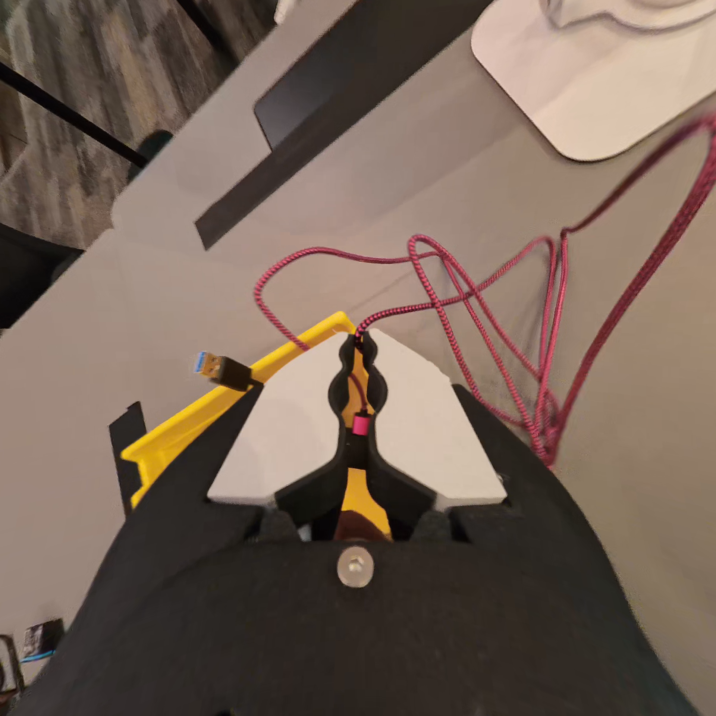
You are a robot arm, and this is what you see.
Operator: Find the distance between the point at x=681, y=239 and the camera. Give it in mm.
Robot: Around 192 mm.
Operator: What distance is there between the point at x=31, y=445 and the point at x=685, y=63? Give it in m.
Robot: Straight line: 0.884 m.
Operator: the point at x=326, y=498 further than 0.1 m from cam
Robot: nope
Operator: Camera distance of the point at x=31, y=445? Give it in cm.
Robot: Its depth is about 50.1 cm.
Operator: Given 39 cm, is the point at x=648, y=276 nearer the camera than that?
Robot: yep
